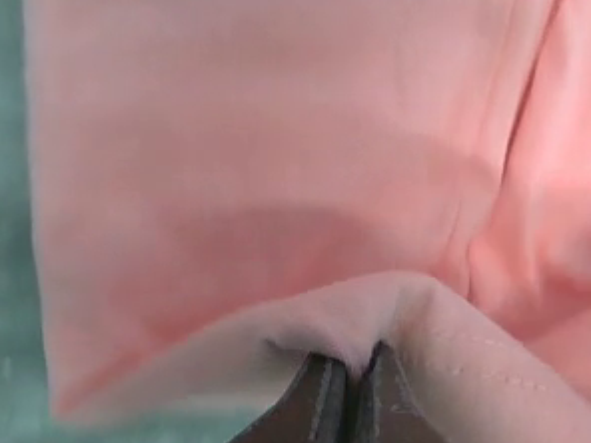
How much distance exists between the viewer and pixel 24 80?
165mm

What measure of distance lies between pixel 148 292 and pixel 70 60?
57mm

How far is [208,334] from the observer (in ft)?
0.605

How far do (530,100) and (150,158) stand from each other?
10.1 cm

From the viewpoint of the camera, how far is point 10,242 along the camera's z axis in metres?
0.178

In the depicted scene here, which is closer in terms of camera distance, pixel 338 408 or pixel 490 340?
pixel 338 408

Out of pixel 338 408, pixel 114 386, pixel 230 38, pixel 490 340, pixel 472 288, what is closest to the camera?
pixel 338 408

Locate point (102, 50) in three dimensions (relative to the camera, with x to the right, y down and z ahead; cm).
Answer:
(-3.8, -3.4, 16.6)

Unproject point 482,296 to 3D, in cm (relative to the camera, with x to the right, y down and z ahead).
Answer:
(5.5, 2.2, 22.3)

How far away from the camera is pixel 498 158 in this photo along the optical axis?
21.2 centimetres

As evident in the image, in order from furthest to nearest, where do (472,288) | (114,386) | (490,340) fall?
(472,288), (114,386), (490,340)

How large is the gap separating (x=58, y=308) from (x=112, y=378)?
2.3 cm

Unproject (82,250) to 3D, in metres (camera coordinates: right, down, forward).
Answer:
(-0.047, 0.007, 0.183)

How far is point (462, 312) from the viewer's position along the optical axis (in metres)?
0.150

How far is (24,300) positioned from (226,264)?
0.046 m

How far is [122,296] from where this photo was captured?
0.190m

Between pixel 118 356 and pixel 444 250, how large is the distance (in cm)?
9.1

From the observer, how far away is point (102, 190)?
0.586 feet

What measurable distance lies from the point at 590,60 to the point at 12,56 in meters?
0.144

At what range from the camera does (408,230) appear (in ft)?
0.690

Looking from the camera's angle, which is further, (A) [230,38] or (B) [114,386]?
(B) [114,386]

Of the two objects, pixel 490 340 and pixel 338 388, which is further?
pixel 490 340

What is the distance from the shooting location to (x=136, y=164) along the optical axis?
17.9 cm
